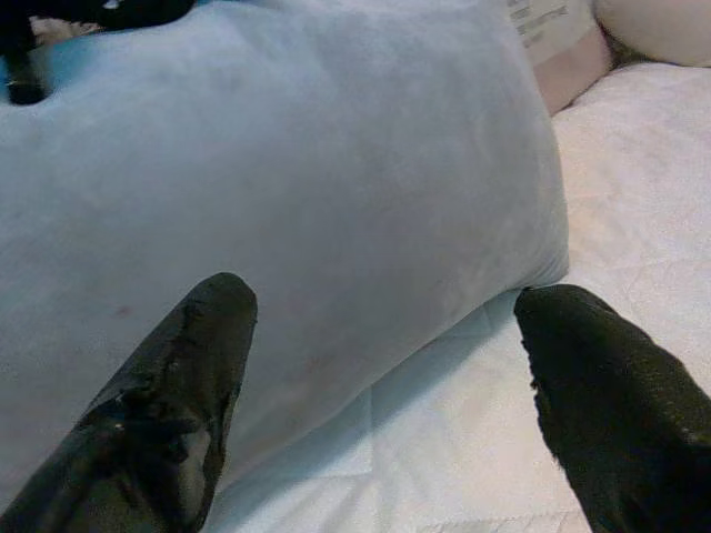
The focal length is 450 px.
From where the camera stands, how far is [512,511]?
0.720ft

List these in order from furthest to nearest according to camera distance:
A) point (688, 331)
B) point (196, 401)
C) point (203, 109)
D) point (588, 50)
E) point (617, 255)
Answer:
point (588, 50) → point (617, 255) → point (688, 331) → point (203, 109) → point (196, 401)

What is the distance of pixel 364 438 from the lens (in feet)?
0.851

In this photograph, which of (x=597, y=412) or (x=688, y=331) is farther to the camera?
(x=688, y=331)

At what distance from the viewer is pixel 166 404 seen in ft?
0.202

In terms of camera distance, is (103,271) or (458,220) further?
(458,220)

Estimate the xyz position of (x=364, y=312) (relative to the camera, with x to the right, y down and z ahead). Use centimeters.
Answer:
(0.6, 2.3, 21.1)

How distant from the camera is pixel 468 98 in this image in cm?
23.6

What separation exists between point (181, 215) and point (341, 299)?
7.5 cm

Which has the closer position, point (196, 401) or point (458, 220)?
point (196, 401)

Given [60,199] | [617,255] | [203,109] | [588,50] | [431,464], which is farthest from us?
[588,50]

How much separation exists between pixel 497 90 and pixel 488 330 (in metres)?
0.158

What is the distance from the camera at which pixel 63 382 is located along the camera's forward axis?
155 mm

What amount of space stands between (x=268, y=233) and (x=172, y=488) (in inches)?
4.99

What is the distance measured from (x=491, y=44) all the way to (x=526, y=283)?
158 millimetres

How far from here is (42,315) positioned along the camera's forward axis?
0.497 feet

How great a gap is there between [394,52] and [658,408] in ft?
0.665

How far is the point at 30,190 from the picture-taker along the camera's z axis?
152mm

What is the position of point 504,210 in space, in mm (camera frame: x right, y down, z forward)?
(87, -31, 257)

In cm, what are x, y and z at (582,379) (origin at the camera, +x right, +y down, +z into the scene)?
(3.8, 1.9, 7.4)

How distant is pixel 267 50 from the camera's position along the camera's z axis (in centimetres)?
19.9

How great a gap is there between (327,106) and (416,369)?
0.176 meters

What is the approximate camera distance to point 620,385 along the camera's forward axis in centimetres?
6.6
